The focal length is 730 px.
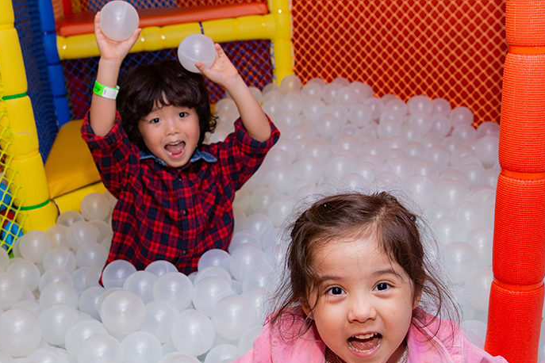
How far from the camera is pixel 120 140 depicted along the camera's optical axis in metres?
1.93

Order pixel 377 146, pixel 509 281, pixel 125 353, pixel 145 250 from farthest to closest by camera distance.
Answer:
pixel 377 146, pixel 145 250, pixel 125 353, pixel 509 281

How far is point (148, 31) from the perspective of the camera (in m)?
3.12

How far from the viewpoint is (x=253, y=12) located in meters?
3.35

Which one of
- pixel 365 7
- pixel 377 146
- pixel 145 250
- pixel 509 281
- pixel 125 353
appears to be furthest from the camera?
pixel 365 7

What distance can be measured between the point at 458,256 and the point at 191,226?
0.73 metres

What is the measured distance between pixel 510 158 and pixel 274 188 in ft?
4.16

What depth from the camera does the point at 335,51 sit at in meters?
3.43

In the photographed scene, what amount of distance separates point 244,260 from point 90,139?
53cm

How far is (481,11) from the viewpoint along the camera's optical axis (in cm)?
311

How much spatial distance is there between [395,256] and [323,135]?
187cm

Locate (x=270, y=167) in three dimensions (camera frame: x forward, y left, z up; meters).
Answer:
(2.56, 0.01, 0.05)

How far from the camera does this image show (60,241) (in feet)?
7.55

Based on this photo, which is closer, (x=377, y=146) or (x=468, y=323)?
(x=468, y=323)

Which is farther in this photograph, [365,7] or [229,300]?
[365,7]

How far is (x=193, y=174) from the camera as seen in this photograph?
2087 mm

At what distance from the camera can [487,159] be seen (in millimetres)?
2711

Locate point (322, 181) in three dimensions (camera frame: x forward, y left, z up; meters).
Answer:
(2.42, -0.16, 0.00)

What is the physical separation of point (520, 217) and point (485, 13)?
198 cm

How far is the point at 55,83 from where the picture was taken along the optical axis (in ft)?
10.9

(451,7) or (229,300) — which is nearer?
(229,300)

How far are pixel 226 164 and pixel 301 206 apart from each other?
25 cm

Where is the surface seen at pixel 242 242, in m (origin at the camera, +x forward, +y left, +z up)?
(2.16, 0.09, -0.18)
